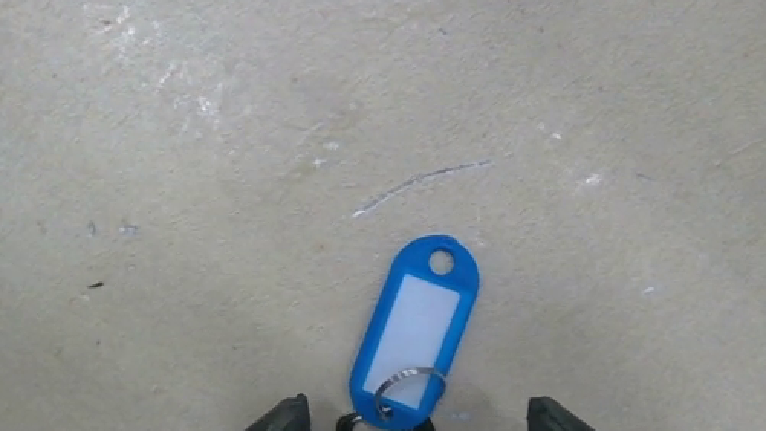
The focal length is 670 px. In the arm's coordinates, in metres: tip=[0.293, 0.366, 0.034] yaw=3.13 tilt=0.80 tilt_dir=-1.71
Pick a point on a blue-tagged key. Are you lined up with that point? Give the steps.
Blue-tagged key: at (431, 285)
Going straight down, the gripper lands at: (413, 392)
Offset right in the picture ≈ 0.005 m
Offset up in the picture ≈ 0.026 m
Picture right, in the arm's axes = (cos(yaw), sin(yaw)) = (cos(3.13), sin(3.13)) = (-1.000, 0.012)
Picture up, in the arm's axes = (-sin(yaw), cos(yaw)) = (-0.012, -1.000)
Move = offset right * picture right + offset up * picture up = 0.005 * (-1.000, 0.012) + 0.026 * (-0.012, -1.000) = (-0.005, -0.026) m
New position = tip + move = (0.293, 0.366) + (-0.005, -0.026) = (0.288, 0.340) m
Distance to move = sqrt((-0.005)^2 + (-0.026)^2) = 0.026 m
Lined up (within 0.02 m)? 0.026 >= 0.02, so no
